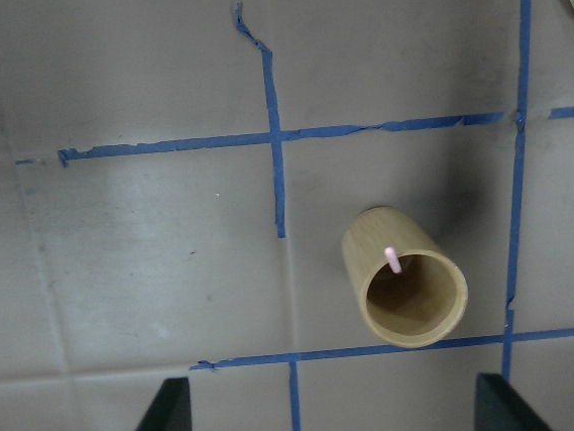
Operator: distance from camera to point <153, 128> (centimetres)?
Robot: 44.2 centimeters
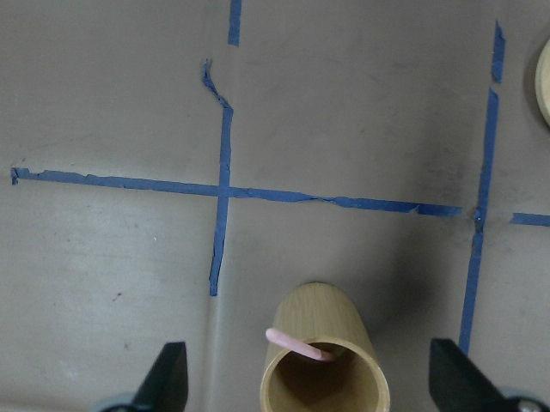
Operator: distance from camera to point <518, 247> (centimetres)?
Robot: 36.1 centimeters
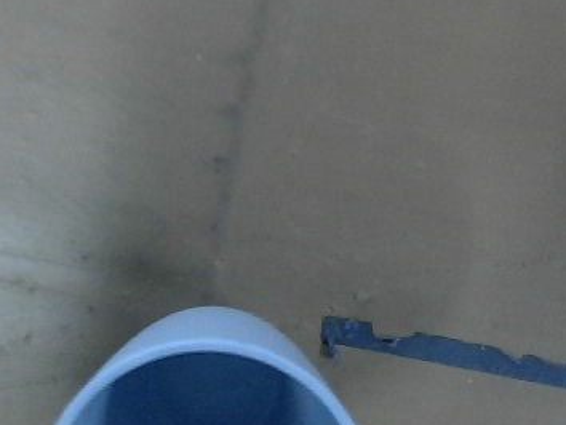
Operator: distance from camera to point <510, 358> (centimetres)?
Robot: 27.9 centimeters
